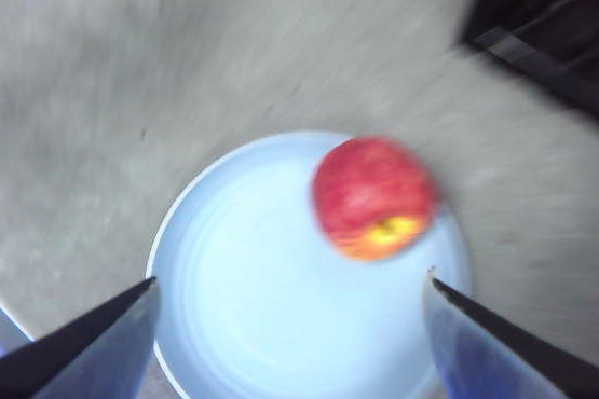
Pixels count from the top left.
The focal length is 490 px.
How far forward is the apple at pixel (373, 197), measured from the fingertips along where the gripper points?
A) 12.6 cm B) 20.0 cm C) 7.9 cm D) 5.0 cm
A
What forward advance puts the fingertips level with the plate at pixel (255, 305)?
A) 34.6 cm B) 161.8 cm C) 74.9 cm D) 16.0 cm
D
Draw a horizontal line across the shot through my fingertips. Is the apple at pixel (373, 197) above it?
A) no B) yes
B
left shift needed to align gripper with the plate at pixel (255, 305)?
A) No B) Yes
B
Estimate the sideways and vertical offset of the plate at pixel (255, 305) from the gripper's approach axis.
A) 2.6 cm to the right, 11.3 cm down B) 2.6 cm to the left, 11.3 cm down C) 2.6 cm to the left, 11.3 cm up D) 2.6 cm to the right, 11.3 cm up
B
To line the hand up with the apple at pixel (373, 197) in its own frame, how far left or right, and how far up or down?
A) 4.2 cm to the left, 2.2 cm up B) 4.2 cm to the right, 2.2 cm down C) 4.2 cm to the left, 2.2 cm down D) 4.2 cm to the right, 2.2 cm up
B
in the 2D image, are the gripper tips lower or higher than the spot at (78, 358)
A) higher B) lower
A
